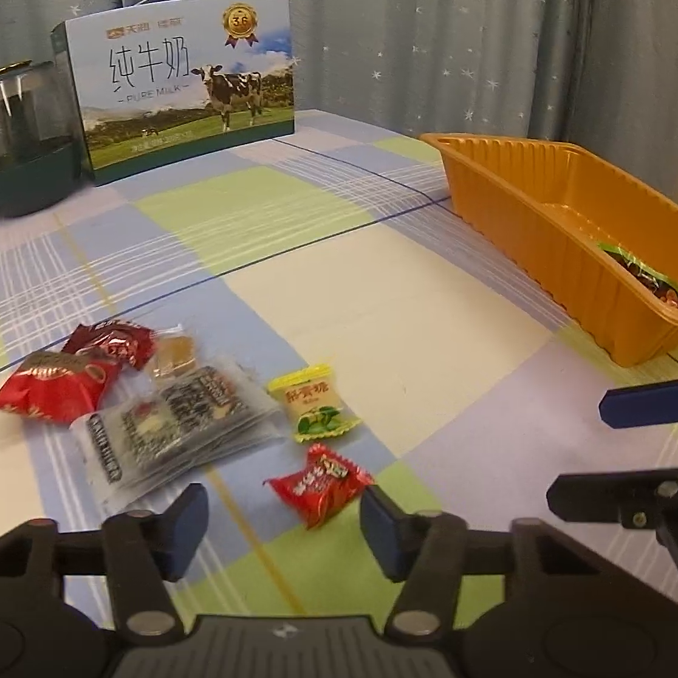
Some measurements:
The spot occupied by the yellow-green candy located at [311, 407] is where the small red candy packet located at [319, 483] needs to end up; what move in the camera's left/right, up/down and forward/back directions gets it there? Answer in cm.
Left: 0.1cm, up: 2.6cm, forward: 3.7cm

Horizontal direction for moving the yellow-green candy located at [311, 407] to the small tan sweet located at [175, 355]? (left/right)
Left

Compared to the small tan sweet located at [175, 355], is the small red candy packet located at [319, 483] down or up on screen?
Down

